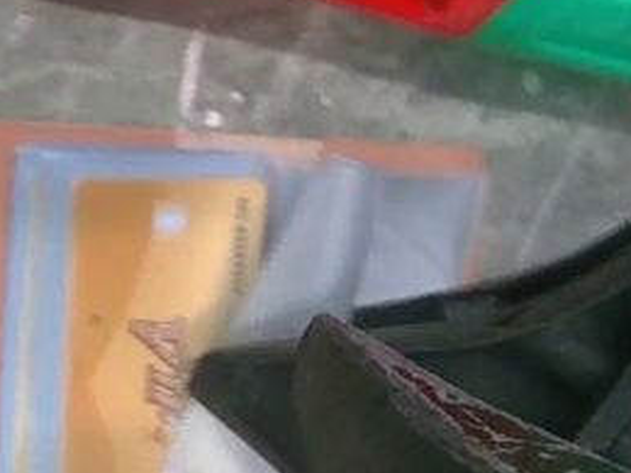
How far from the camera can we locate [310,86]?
0.297 m

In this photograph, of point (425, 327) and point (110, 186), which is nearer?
point (425, 327)

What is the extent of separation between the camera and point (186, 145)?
276 mm

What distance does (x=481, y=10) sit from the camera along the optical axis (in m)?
0.277

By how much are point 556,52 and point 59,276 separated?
14.5cm

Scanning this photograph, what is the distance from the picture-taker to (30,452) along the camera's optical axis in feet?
0.846

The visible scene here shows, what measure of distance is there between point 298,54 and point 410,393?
0.191 m

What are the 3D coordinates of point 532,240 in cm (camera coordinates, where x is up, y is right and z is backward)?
(-0.1, 6.4, -35.4)

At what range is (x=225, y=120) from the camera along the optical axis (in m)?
0.283

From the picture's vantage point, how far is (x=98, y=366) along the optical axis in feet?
0.870

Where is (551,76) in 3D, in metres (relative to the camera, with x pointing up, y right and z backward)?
(0.049, 0.070, -0.349)

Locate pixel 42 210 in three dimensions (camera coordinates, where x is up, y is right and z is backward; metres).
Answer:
(0.006, -0.067, -0.254)

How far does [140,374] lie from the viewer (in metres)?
0.270

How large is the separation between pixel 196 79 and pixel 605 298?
0.115m

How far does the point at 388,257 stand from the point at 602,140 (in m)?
0.092

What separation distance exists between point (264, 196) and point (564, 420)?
0.326ft

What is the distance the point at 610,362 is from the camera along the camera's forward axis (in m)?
0.222

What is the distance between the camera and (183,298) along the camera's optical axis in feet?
0.906

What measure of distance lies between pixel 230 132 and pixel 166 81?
0.077 ft
